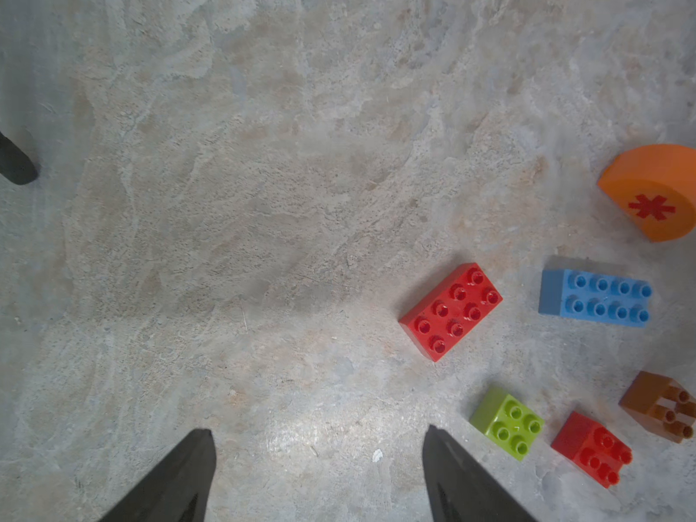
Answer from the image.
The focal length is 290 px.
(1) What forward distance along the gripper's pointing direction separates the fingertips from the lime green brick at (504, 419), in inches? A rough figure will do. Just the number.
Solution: 3
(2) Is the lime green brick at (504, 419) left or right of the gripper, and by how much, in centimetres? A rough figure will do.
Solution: right by 13
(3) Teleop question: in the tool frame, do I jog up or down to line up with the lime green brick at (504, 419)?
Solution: down
